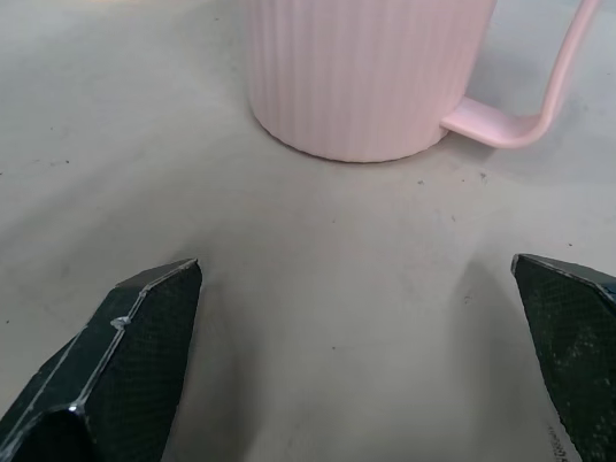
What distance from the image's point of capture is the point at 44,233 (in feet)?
0.39

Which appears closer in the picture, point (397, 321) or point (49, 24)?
point (397, 321)

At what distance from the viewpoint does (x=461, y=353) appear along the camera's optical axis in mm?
96

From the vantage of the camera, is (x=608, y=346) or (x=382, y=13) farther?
(x=382, y=13)

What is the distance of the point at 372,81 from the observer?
0.381ft

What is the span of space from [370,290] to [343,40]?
0.199ft

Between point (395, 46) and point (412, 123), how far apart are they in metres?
0.03

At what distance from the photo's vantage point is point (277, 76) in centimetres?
12.6

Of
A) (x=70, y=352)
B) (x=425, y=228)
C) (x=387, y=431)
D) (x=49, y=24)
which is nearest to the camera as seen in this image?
(x=70, y=352)

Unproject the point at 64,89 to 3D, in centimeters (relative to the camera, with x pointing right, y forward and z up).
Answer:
(-9.0, 16.7, 5.3)

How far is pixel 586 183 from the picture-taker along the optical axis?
0.13 metres

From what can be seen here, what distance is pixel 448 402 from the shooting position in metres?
0.09

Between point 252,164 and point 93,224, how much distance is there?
0.154 feet

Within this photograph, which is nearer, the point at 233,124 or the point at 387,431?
the point at 387,431

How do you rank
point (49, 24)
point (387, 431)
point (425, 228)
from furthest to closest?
point (49, 24)
point (425, 228)
point (387, 431)

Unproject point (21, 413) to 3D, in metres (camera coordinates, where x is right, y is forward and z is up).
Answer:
(-0.036, 0.056, -0.023)

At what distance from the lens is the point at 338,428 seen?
0.283 feet

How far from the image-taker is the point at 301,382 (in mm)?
92

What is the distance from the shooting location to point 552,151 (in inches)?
5.59

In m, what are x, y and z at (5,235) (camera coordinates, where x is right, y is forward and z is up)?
(-0.079, 0.118, -0.001)

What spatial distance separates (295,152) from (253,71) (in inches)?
1.07

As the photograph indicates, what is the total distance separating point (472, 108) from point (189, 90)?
99 mm

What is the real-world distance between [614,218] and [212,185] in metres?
0.11
